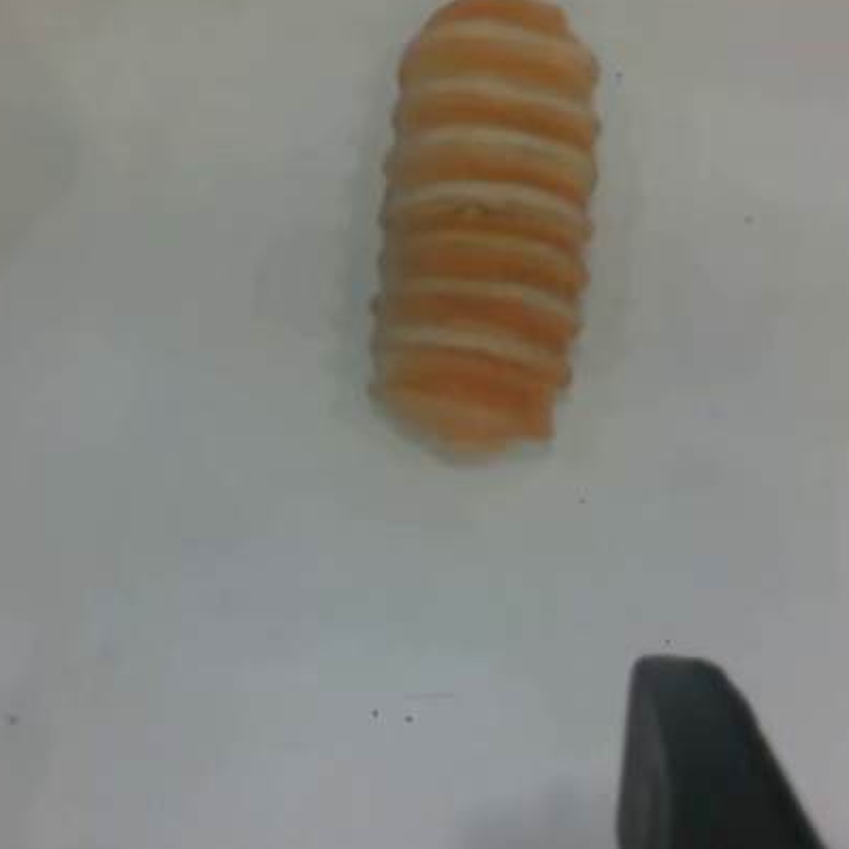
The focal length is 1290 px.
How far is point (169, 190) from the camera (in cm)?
43.0
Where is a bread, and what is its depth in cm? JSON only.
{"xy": [491, 171], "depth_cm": 37.7}
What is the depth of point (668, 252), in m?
0.413
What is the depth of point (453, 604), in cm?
38.3
